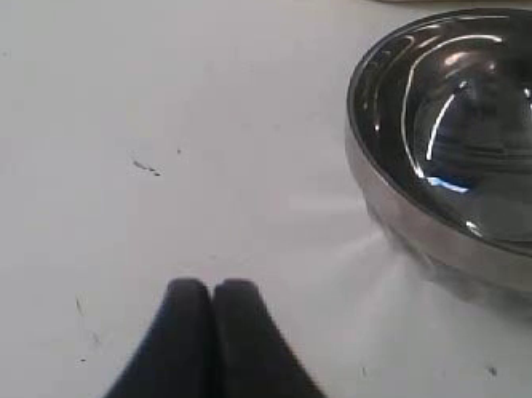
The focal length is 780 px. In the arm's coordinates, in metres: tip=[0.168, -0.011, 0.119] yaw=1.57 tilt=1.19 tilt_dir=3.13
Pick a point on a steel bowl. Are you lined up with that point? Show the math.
Steel bowl: at (531, 155)
Spot straight below the gripper: below the image
Error right in the image ~ 0.109 m
Error up in the image ~ 0.120 m
Image right, in the arm's axes = (cos(yaw), sin(yaw)) = (cos(1.57), sin(1.57)) = (0.001, 1.000)
Image up, in the arm's axes = (-sin(yaw), cos(yaw)) = (-1.000, 0.001)
Move = error right * image right + error up * image up = 0.109 * (0.001, 1.000) + 0.120 * (-1.000, 0.001) = (-0.120, 0.109) m
New position = tip + move = (0.168, -0.011) + (-0.120, 0.109) = (0.048, 0.098) m
Length of the move = sqrt((-0.120)**2 + 0.109**2) = 0.162 m
Lined up (within 0.02 m)? 0.162 >= 0.02, so no
